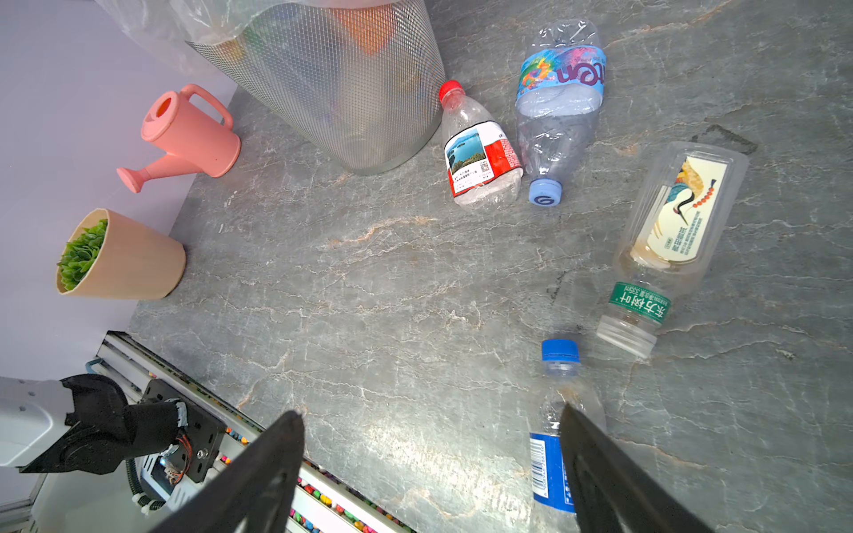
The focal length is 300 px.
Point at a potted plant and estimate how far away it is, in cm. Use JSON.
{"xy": [119, 258], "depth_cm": 46.3}
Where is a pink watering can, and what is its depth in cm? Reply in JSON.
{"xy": [185, 139], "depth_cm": 51.7}
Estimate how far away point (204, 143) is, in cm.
53.9
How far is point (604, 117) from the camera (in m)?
0.337
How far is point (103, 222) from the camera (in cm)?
49.5
